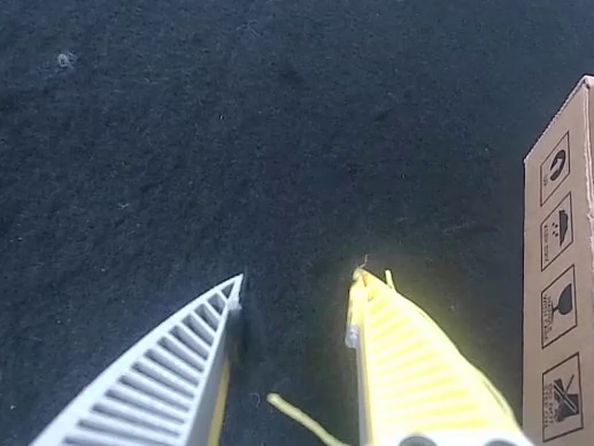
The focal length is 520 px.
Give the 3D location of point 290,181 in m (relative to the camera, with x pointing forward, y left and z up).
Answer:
(0.207, 0.003, 0.017)

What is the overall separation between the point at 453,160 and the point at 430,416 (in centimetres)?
15.2

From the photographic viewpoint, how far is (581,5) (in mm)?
294

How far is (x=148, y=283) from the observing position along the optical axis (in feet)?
0.585

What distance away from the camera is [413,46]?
26.4 centimetres

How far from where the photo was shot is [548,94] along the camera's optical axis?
0.244 meters

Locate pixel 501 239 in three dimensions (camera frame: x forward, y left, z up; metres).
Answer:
(0.194, -0.077, -0.006)

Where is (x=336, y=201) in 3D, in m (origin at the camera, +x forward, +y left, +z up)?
(0.202, -0.015, 0.008)

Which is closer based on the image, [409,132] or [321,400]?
[321,400]

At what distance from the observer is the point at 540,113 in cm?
23.7

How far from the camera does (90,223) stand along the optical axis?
0.192 metres

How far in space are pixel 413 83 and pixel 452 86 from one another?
19 mm

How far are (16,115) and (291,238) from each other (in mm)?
130

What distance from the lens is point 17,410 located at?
0.154 metres

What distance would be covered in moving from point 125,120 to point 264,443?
0.144 meters

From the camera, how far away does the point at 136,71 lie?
0.797ft

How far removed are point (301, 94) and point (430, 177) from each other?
72mm

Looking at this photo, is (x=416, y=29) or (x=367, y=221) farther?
(x=416, y=29)

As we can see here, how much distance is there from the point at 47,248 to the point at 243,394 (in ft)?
0.281

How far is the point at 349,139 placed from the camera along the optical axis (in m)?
0.222
